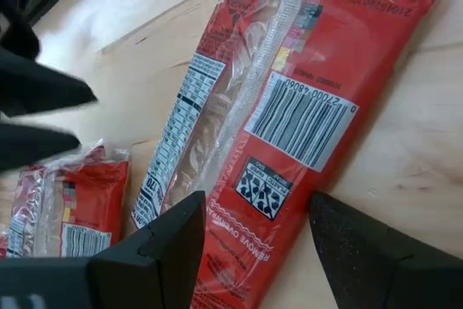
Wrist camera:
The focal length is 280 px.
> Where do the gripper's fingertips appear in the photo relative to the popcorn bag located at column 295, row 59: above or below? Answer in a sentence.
In the photo, the gripper's fingertips are below the popcorn bag located at column 295, row 59.
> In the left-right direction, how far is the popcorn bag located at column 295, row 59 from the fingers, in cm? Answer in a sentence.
The arm's lateral step to align the jaws with the popcorn bag located at column 295, row 59 is 1.5 cm right.
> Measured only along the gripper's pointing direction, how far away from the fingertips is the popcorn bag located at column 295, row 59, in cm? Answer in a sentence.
Projected onto the approach axis, the distance from the fingertips to the popcorn bag located at column 295, row 59 comes to 2.4 cm.
